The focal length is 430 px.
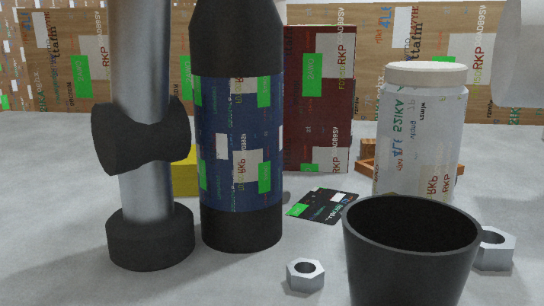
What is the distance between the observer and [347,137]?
54.2cm

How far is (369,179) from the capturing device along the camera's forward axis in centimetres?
53.6

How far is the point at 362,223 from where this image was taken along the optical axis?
0.281m

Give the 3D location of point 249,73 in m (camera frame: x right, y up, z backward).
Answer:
(-0.017, 0.059, -0.321)

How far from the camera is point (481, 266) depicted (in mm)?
341

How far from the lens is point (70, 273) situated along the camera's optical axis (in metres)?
0.336

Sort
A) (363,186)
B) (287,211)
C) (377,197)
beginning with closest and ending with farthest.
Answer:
(377,197) < (287,211) < (363,186)

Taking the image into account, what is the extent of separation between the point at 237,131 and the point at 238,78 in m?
0.040

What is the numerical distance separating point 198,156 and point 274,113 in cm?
7.4

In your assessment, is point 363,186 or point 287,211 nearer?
point 287,211

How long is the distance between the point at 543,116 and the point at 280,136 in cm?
76.6

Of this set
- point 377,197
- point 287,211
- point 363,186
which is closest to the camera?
point 377,197

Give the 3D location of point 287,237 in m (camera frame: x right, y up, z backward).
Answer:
(0.014, -0.078, -0.393)

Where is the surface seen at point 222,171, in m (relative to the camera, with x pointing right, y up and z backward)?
(-0.040, -0.015, -0.345)

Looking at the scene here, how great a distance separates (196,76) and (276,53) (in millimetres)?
64

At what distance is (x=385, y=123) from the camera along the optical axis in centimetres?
36.3

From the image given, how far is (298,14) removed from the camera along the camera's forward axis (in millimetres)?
902

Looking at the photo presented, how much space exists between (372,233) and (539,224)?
233mm

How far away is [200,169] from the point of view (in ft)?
1.186

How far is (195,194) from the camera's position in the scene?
48.4 centimetres

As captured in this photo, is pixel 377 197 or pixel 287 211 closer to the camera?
pixel 377 197

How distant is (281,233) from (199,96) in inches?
5.79
